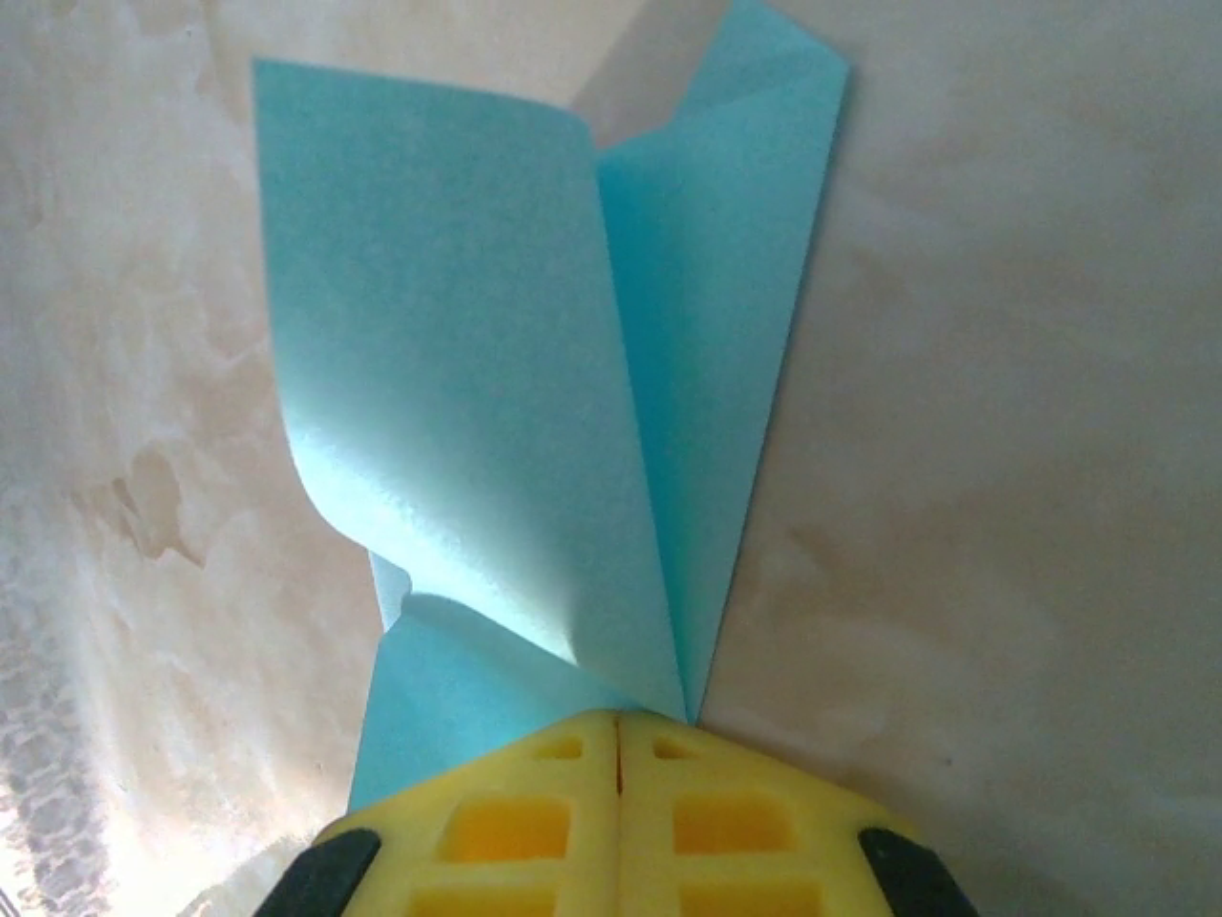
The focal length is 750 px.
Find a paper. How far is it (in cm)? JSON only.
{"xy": [531, 325], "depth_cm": 6.9}
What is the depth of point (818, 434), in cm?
7.0
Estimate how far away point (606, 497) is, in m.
0.075
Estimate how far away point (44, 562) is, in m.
0.244
